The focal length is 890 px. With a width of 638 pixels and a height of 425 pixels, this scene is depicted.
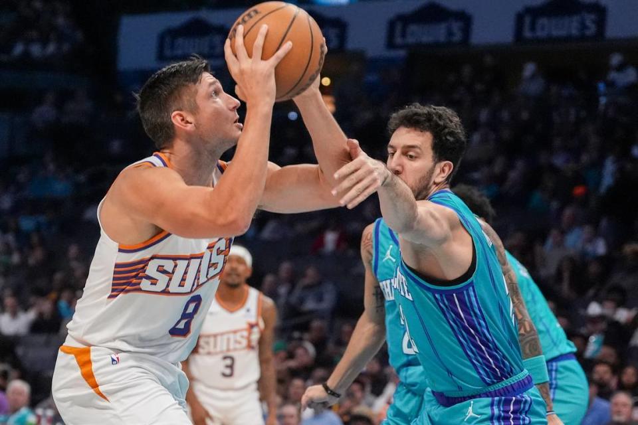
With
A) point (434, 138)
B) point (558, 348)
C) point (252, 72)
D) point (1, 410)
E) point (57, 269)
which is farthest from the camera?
point (57, 269)

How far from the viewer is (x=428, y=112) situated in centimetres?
396

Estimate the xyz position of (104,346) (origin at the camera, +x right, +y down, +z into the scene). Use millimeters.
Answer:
(-855, 533, 3539)

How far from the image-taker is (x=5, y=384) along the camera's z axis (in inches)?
434

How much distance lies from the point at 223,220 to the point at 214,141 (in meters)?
0.60

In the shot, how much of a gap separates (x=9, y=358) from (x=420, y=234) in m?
9.79

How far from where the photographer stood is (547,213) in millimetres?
12523

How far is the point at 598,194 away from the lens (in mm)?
11961

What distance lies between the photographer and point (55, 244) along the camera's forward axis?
648 inches

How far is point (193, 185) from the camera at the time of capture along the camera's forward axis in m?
3.65

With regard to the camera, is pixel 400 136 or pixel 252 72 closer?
pixel 252 72

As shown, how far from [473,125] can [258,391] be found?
8.21 m

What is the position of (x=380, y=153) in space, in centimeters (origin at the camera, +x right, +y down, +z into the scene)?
(101, -98, 1466)

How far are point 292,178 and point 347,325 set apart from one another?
23.5ft

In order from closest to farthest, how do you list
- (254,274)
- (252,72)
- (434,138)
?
(252,72), (434,138), (254,274)

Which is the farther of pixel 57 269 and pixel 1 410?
pixel 57 269

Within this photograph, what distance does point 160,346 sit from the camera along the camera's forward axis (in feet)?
11.9

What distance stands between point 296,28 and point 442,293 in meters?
1.20

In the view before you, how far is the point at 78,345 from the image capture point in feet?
11.8

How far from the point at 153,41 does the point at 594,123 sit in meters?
10.5

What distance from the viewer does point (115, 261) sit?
11.4 feet

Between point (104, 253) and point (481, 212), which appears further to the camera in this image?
point (481, 212)

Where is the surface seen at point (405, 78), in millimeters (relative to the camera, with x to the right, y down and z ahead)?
(1647, -2575, 17031)
